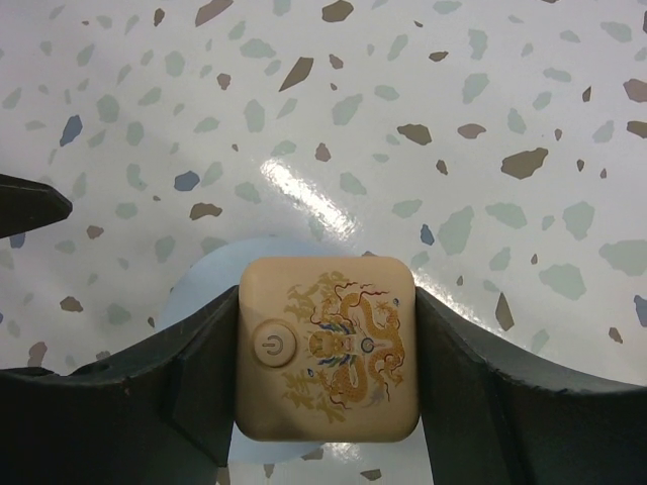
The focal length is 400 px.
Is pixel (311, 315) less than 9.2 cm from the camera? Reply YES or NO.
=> NO
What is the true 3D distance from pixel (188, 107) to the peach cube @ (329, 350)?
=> Close to 19 cm.
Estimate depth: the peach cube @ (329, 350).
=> Maybe 12 cm.
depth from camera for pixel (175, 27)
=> Around 25 cm.
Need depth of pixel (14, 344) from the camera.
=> Estimated at 23 cm.
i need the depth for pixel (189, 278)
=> About 19 cm from the camera.
